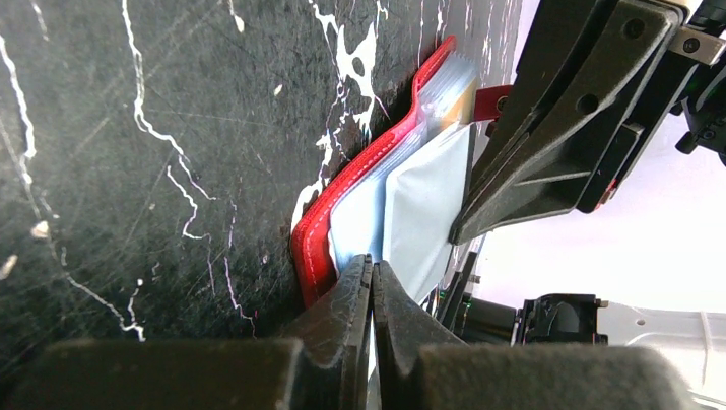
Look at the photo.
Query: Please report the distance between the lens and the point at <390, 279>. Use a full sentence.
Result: In this image, the depth of the point at <390, 279> is roughly 11.9cm.
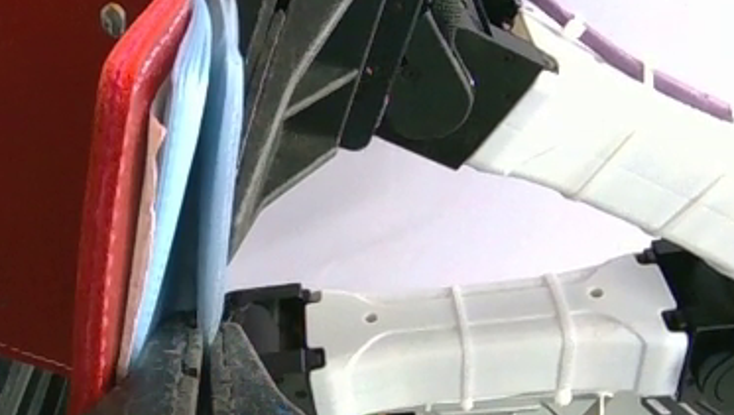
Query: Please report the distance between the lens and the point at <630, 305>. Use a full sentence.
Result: In this image, the depth of the point at <630, 305> is roughly 47.5cm.
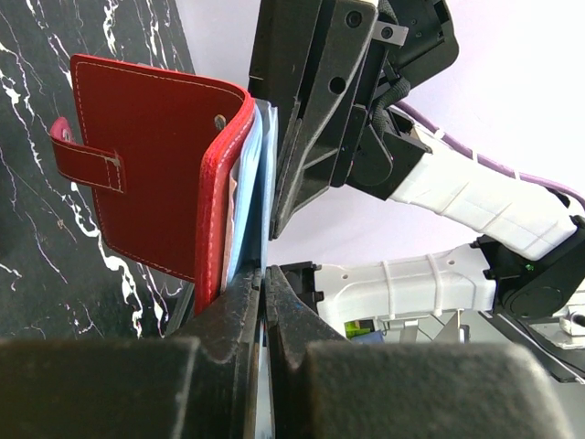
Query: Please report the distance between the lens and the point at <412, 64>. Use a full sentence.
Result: In this image, the depth of the point at <412, 64> is roughly 29.2cm.
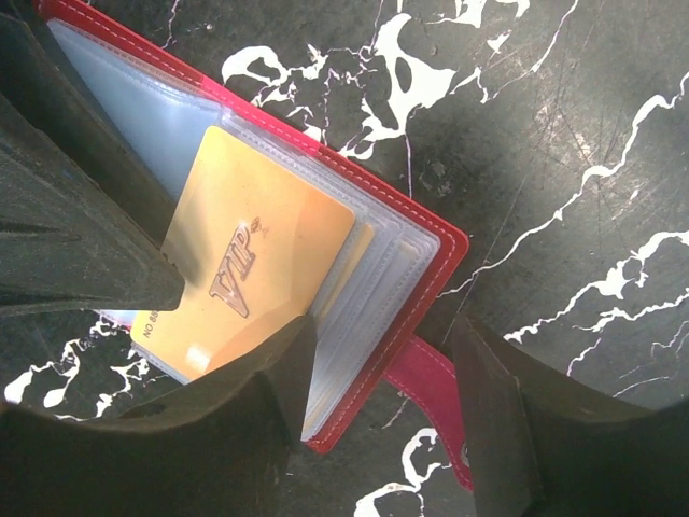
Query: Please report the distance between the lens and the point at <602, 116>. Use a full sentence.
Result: In this image, the depth of the point at <602, 116> is roughly 13.0cm.
